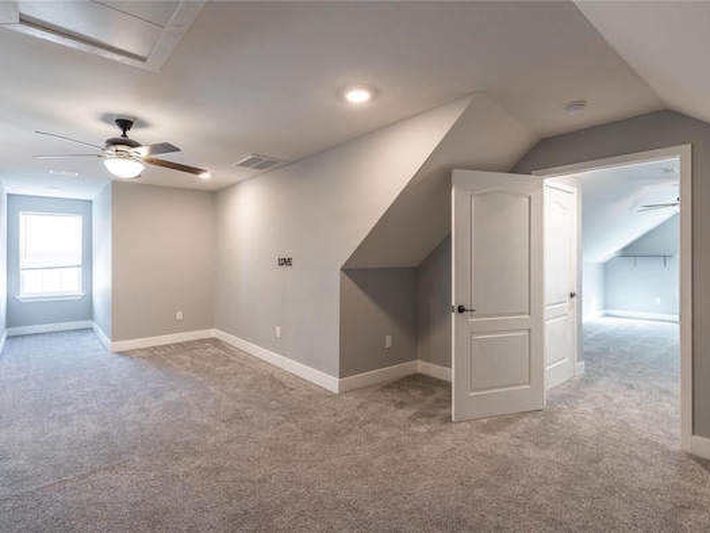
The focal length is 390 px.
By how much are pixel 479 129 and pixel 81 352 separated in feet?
19.4

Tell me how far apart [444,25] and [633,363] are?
5.20 meters

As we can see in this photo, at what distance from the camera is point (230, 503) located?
2.14 metres

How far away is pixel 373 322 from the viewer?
4266 millimetres

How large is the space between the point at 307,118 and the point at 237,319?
11.9ft

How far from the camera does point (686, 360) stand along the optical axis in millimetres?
2845

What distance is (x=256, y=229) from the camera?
5.26 meters

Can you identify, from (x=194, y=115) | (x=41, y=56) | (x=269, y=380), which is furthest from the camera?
(x=269, y=380)

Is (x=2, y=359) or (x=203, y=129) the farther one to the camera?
(x=2, y=359)

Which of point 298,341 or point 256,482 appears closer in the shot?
point 256,482

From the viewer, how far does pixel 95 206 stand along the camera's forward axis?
6.84 m

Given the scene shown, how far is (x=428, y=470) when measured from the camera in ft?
8.31

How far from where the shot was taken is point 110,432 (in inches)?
117

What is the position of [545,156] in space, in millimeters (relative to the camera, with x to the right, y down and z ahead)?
(1729, -1005, 3633)

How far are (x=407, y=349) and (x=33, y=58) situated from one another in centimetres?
412

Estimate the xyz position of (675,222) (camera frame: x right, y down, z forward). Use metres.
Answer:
(6.73, -0.93, 8.54)

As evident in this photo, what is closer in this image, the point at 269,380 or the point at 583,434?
the point at 583,434

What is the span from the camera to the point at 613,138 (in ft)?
10.5

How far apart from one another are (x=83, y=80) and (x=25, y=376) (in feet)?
12.4

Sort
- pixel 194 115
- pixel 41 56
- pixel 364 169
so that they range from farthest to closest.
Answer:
pixel 364 169 > pixel 194 115 > pixel 41 56

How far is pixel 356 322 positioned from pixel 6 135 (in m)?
3.73

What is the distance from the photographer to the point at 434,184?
135 inches

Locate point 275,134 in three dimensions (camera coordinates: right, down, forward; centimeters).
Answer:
(-73, -120, 349)
